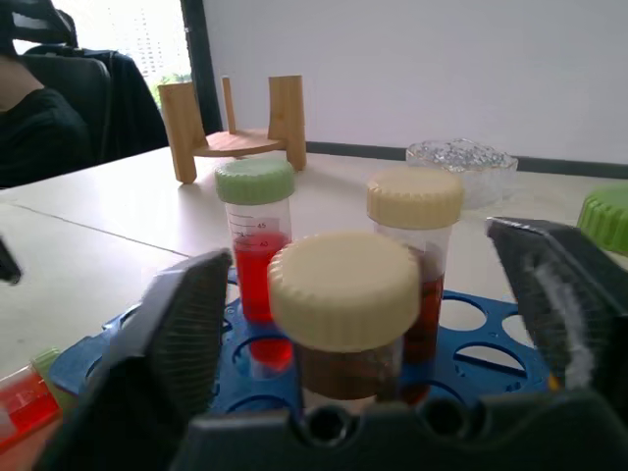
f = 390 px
[request] depth of the racked cream-capped brown tube at (x=344, y=315)
Use centimetres.
[reply] 7.6
[request] Give me the range from the camera to the point at (x=340, y=358). Use centimetres.
[reply] 8.8
[request] Less than 20 cm between the lens and the point at (x=15, y=317)? (Y/N)
[reply] N
[request] Estimate how far from the lens the point at (x=220, y=255) is. Use centimetres.
[reply] 9.5
[request] How far is the point at (x=466, y=157) from me, looking through this camera? Use centimetres.
[reply] 43.7
